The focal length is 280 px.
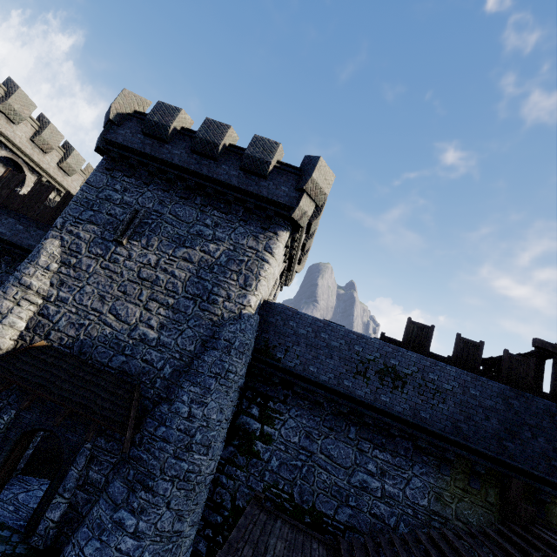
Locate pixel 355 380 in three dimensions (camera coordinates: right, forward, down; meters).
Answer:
(3.15, 11.40, 4.19)

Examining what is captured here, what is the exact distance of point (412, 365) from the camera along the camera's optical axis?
37.1 feet

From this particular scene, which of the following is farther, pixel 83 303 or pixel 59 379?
pixel 83 303

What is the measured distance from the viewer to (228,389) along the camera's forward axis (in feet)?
34.1

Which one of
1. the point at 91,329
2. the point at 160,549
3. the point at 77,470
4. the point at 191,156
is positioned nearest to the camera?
the point at 160,549

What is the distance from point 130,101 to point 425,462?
20.5 meters

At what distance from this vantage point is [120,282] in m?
11.7

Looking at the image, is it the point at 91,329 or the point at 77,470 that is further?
the point at 91,329

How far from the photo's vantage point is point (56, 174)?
21656 millimetres

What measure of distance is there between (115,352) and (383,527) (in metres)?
11.8

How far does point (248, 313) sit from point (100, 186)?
9249 millimetres

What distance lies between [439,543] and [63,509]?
1166cm

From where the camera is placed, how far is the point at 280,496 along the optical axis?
10.7 meters

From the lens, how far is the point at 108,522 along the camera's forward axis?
28.1 feet

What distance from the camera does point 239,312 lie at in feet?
37.4

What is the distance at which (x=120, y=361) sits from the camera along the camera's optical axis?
10.7 m

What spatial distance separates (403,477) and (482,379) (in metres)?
4.82

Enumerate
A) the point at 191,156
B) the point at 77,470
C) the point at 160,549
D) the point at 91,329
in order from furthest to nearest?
the point at 191,156, the point at 91,329, the point at 77,470, the point at 160,549

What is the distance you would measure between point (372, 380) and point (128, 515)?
9.43 meters

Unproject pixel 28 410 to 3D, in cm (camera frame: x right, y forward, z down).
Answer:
(-911, 1014, 480)

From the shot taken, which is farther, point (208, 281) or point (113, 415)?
point (208, 281)

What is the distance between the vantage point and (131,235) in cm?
1230

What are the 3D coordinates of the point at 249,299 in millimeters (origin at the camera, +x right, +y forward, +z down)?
(-1215, 11602, 888)
